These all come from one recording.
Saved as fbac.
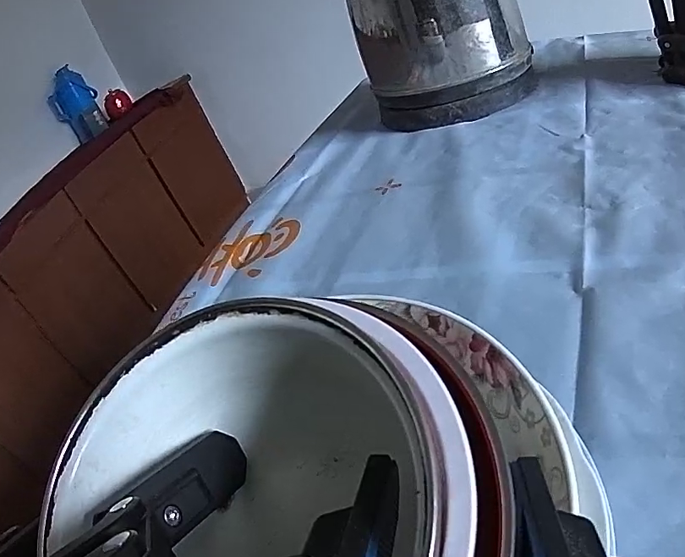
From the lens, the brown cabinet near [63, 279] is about 1694 mm away.
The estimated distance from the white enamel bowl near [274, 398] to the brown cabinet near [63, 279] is 1844 mm.
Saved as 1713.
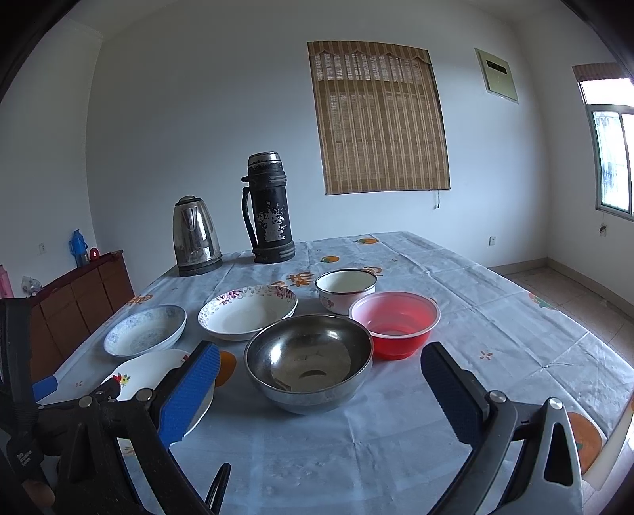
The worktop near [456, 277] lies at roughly 483 mm from the camera.
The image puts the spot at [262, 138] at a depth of 1735 mm.
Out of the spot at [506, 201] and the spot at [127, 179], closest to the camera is the spot at [127, 179].
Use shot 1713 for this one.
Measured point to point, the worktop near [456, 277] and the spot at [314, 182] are 1631 mm apart.
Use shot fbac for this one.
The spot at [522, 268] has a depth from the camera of 255 mm.
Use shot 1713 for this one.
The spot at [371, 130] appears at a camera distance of 1797 mm.
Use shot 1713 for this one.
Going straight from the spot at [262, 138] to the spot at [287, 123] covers 237 mm.
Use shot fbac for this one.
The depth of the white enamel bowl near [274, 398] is 147 mm.
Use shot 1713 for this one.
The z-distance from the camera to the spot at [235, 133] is 1699 mm.
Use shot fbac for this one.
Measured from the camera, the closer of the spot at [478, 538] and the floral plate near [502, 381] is the spot at [478, 538].
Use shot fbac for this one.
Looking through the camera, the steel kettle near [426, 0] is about 393 mm away.
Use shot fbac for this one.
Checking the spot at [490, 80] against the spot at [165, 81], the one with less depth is the spot at [490, 80].
